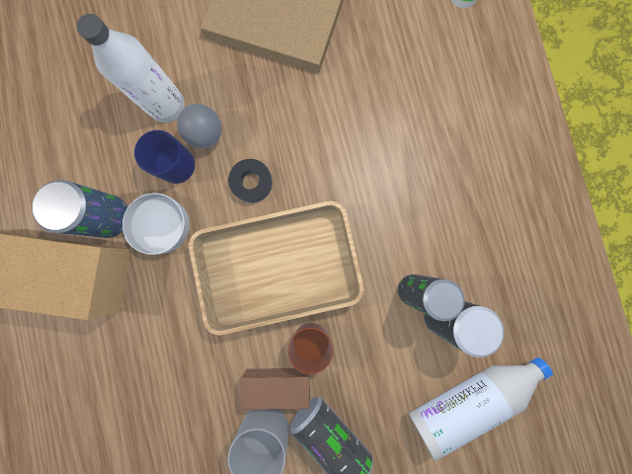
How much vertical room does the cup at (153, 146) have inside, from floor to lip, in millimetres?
60
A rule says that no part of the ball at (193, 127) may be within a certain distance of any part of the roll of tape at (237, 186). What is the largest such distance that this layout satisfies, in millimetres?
47
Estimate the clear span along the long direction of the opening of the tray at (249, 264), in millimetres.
238
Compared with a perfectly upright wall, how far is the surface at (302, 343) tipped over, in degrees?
90
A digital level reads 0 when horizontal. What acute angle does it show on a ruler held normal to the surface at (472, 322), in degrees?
90
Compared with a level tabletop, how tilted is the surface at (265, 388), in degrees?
0
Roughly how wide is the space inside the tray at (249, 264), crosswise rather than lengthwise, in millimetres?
152
